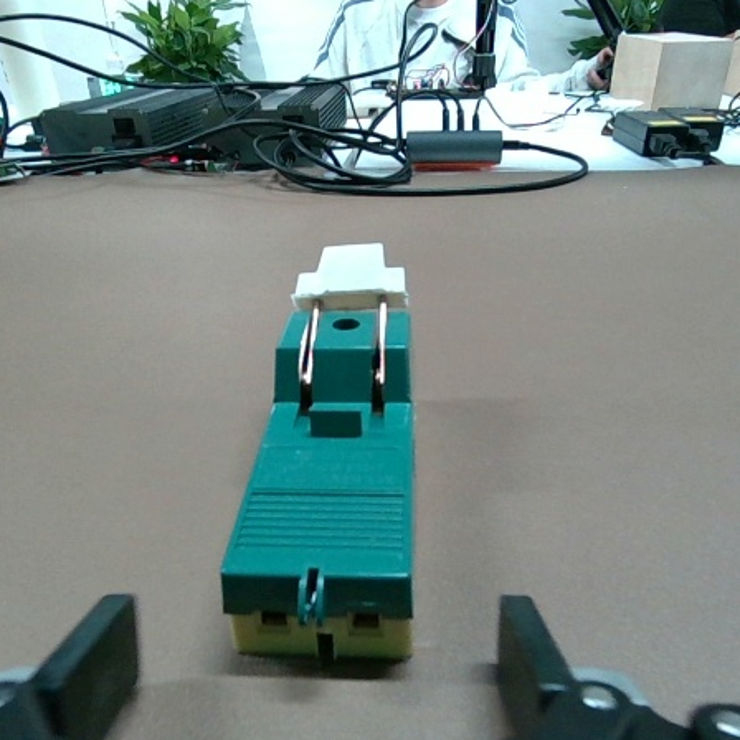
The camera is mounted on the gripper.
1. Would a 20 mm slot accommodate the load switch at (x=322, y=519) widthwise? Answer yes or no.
No
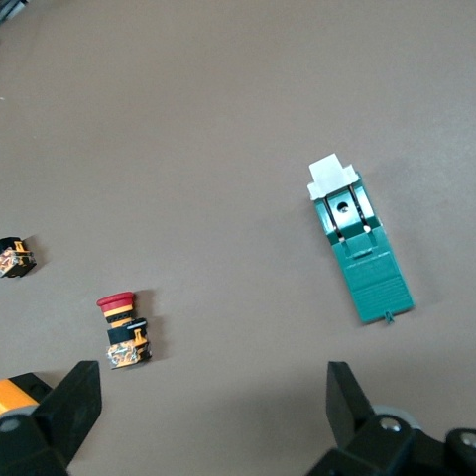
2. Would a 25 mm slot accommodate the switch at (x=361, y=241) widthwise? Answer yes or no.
No
